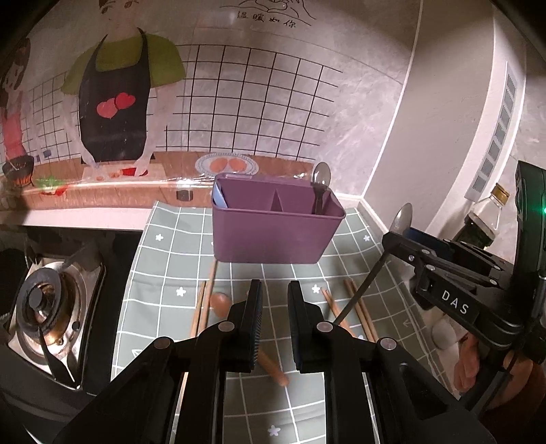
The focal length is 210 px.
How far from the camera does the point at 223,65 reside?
0.796ft

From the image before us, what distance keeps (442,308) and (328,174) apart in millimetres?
278

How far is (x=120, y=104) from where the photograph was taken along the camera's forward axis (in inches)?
9.32

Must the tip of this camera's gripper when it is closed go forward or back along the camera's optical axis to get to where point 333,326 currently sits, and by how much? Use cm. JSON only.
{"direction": "back", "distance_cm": 5.4}

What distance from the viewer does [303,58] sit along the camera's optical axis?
25.2 centimetres

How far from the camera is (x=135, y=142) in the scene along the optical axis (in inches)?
11.51

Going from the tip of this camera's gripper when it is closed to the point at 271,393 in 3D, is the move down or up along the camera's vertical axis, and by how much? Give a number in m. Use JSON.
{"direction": "down", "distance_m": 0.146}

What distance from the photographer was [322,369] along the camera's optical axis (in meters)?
0.066

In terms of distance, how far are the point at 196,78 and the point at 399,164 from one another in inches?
15.60

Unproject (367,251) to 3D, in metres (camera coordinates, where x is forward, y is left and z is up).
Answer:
(0.383, -0.182, -0.040)

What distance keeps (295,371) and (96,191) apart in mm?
476

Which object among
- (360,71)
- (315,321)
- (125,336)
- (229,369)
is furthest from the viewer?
(360,71)

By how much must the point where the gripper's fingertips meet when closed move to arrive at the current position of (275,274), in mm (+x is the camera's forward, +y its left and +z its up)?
(187, -3, -32)

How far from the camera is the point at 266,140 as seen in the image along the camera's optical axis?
0.346 meters

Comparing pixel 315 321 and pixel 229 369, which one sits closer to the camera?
pixel 229 369

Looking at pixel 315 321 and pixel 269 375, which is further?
pixel 269 375

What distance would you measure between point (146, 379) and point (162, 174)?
0.379 meters

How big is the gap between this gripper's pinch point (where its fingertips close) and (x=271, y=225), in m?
0.151

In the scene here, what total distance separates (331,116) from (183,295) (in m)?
0.378

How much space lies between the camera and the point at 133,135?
282mm

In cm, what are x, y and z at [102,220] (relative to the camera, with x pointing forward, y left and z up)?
(31.4, 34.2, 2.1)

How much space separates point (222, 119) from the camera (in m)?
0.306

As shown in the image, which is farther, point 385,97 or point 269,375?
point 385,97

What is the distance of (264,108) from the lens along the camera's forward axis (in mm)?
307

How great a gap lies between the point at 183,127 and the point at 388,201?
413mm

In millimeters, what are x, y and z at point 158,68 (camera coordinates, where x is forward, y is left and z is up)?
(218, 183, 256)

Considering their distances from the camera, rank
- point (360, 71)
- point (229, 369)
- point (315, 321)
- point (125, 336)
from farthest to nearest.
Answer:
point (360, 71) > point (125, 336) > point (315, 321) > point (229, 369)
